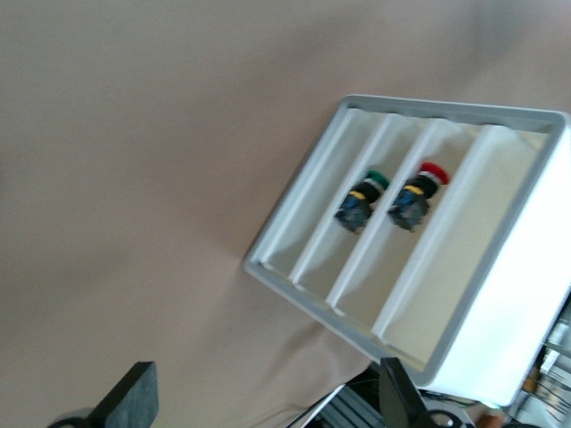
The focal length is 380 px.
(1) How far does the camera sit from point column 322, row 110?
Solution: 52.4 cm
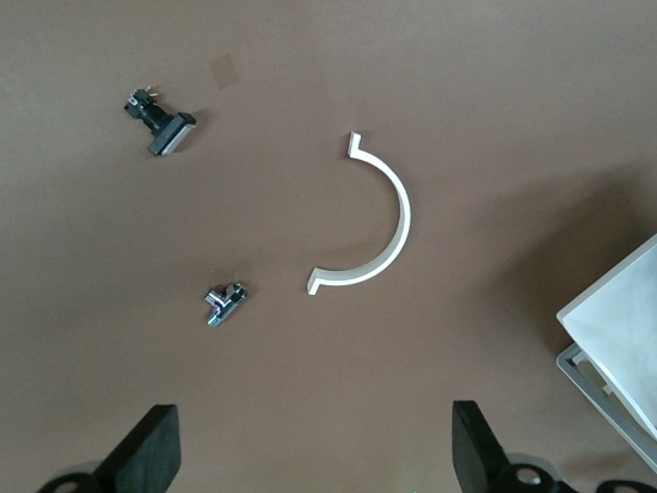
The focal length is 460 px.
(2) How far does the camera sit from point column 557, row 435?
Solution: 68.4 cm
